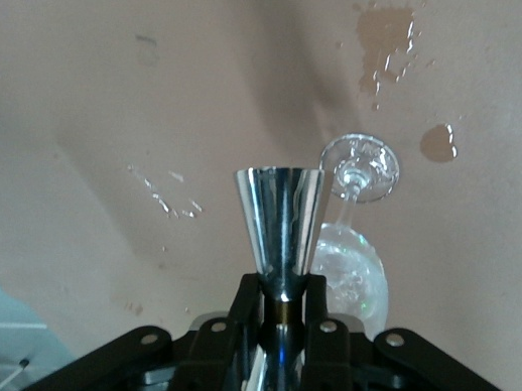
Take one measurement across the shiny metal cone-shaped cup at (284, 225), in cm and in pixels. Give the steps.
Actual span: about 4.8 cm
Endpoints: (284, 167), (284, 301)
Apparent span = 301 - 167 = 134 px
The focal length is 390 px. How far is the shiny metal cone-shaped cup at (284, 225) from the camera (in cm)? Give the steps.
Distance from the camera = focal length * actual span / apparent span = 390 * 4.8 / 134 = 14.0 cm
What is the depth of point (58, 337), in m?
0.70
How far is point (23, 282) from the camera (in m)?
0.62
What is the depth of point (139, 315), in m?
0.58
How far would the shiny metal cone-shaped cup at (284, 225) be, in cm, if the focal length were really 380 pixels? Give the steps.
Distance from the camera = focal length * actual span / apparent span = 380 * 4.8 / 134 = 13.6 cm
